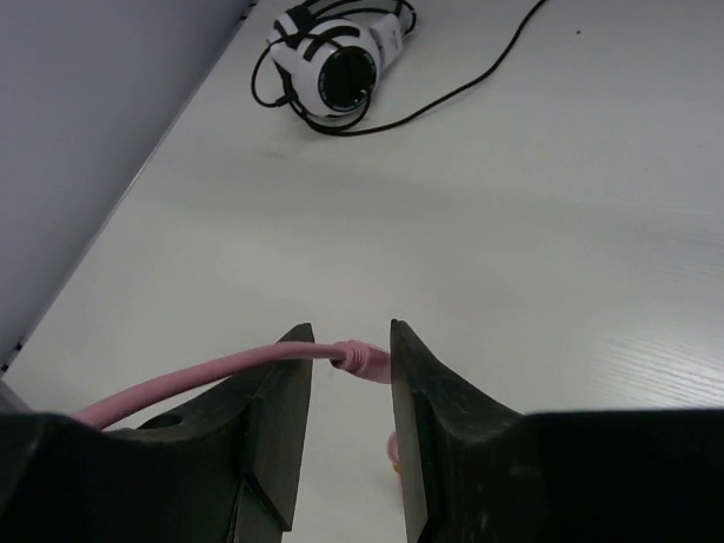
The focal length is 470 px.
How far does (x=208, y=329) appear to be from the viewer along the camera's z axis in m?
0.464

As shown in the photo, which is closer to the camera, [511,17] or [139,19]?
[511,17]

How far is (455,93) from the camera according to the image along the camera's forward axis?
458 mm

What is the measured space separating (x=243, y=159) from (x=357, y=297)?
26.4 centimetres

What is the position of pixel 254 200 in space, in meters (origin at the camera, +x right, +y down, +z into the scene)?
(-0.120, -0.079, 0.523)

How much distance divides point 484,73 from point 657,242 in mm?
237

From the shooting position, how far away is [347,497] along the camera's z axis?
1.090 ft

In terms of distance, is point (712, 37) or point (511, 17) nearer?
point (712, 37)

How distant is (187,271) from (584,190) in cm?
40.5

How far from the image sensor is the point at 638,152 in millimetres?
355

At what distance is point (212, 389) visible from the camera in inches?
3.66

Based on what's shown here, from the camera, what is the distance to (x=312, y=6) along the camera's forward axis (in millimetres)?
606

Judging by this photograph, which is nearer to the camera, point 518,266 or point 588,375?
point 588,375

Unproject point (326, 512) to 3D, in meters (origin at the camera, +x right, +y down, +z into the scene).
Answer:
(-0.025, 0.175, 0.334)

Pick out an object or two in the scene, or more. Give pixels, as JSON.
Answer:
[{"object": "cable", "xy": [190, 384]}]

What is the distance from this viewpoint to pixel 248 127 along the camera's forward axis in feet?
1.938

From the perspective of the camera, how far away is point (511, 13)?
19.04 inches

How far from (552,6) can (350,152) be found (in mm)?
250
